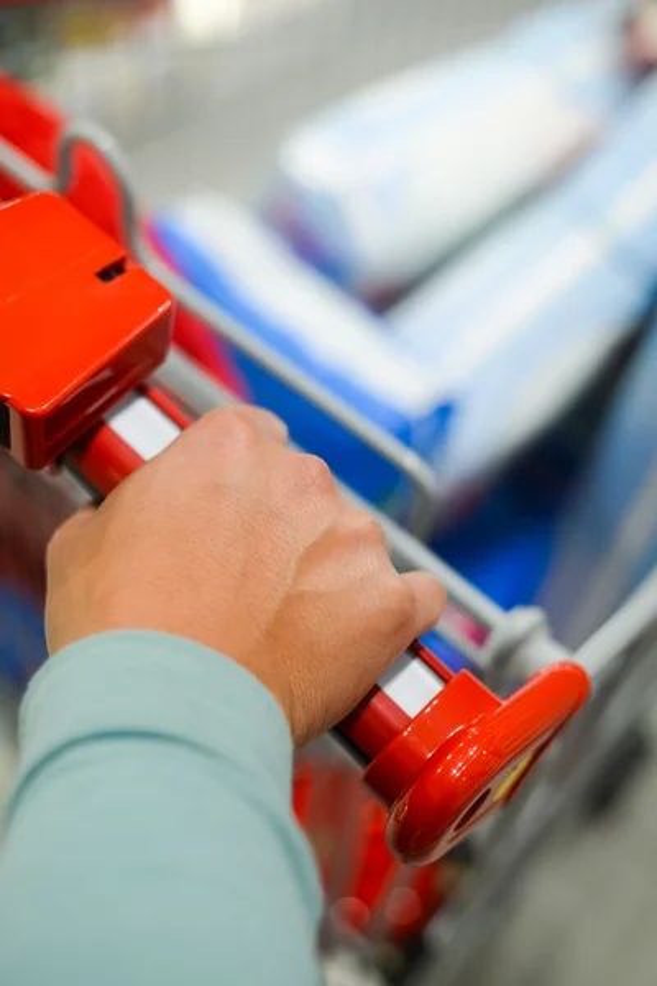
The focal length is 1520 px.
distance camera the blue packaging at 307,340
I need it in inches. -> 39.8 inches
